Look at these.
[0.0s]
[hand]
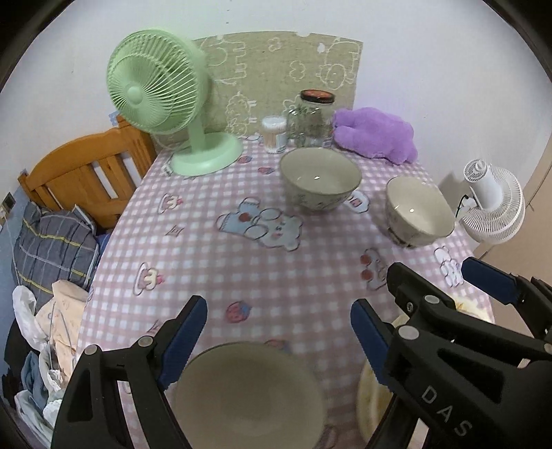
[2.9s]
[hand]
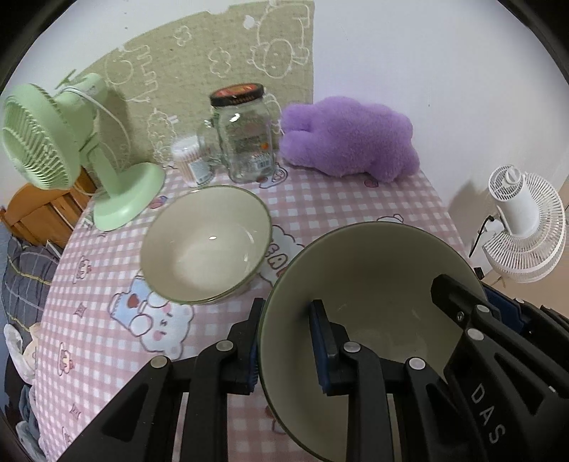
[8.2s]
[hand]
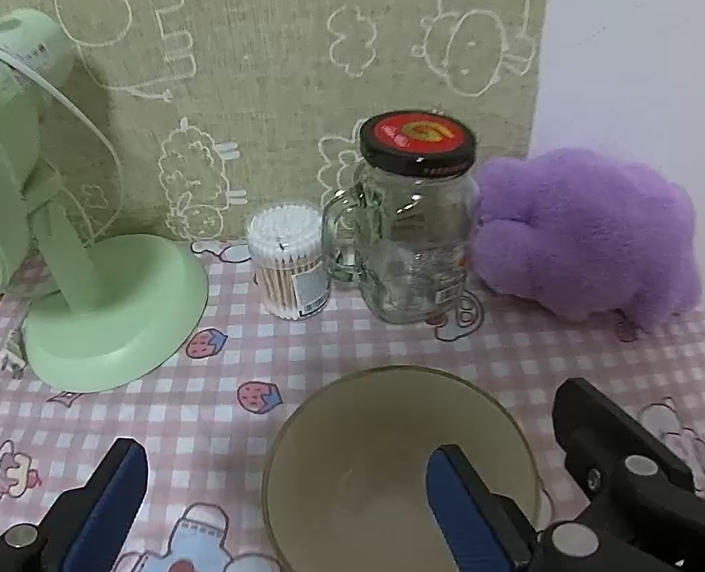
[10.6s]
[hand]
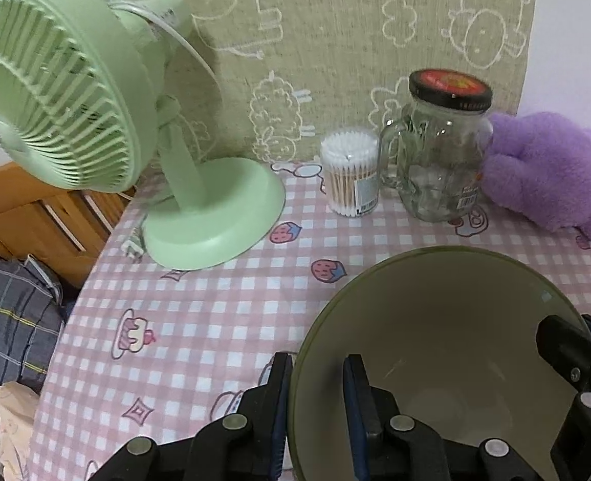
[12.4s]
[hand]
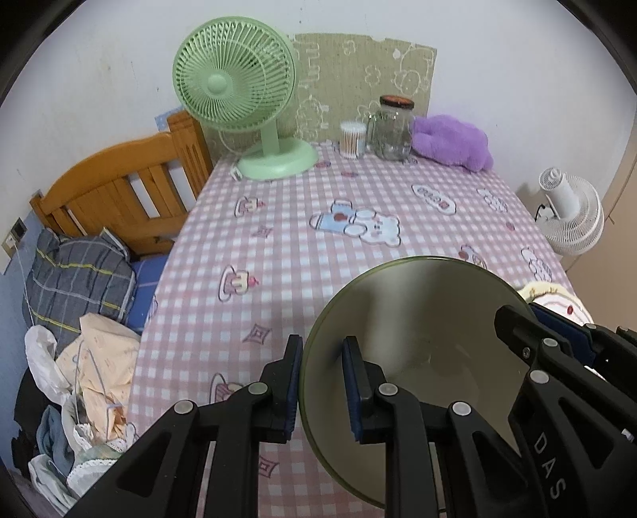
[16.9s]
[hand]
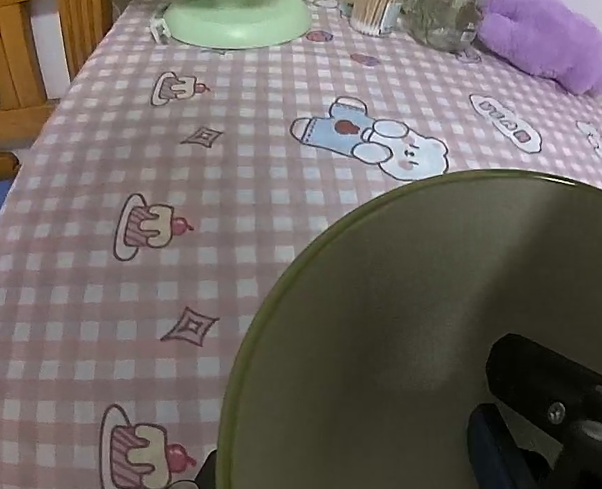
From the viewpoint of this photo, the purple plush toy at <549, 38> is 45.9 cm away.
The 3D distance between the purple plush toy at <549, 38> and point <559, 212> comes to 52.6 cm.
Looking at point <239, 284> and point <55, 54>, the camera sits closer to point <239, 284>.
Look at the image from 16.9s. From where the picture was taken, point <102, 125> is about 32.6 cm away.
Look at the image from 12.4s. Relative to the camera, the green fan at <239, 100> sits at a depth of 27.3 cm.
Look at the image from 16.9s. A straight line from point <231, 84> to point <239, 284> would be 21.1 cm long.
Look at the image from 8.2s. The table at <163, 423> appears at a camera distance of 27.8 cm.
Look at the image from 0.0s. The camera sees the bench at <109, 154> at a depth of 46.8 cm.
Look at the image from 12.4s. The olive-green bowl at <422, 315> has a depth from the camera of 14.4 cm.
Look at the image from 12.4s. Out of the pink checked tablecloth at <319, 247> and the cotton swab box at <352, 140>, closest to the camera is the pink checked tablecloth.
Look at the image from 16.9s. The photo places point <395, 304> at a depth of 10.0 cm.
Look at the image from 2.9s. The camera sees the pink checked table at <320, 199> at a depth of 29.4 cm.
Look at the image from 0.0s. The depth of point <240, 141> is 48.6 cm.
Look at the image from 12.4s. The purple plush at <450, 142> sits 43.7 cm from the camera.
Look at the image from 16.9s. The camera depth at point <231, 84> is 37.6 cm.
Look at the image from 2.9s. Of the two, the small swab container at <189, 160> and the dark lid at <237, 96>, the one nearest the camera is the dark lid.
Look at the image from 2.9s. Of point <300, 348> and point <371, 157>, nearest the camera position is point <300, 348>.
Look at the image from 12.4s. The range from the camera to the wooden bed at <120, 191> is 54.6 cm.
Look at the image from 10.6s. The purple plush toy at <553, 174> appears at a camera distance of 23.8 cm.
